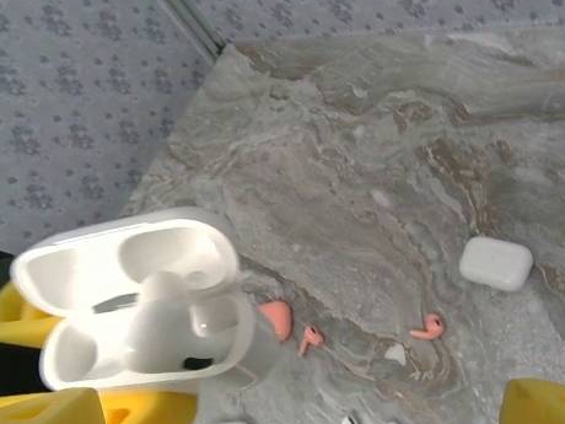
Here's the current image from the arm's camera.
Which side edge, right or left, would the white case located at (173, 257) leave the frame through if it took the longest horizontal path out?
Right.
The white case located at (173, 257) sits toward which compass direction, east or west, if this photo was taken with the camera level and looking north?
West.
